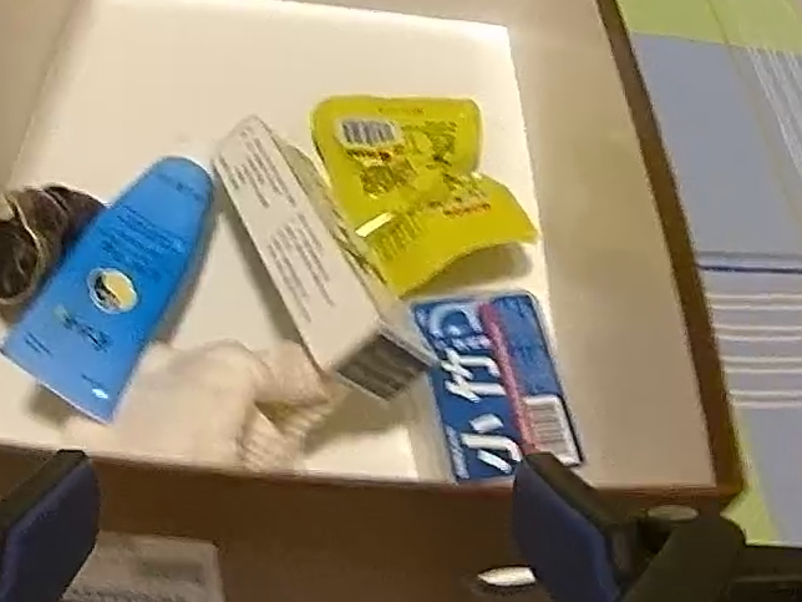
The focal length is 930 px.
> A tight bounding box around the yellow pouch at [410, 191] must grow to also include the blue hand cream tube. Which side edge has to be pushed outward, the left or right one?
Left.
> If the photo is cropped starting at the upper edge, would the yellow pouch be removed before the blue hand cream tube?
Yes.
> Would a person facing the camera need to reach to their right to get the blue hand cream tube?
Yes.
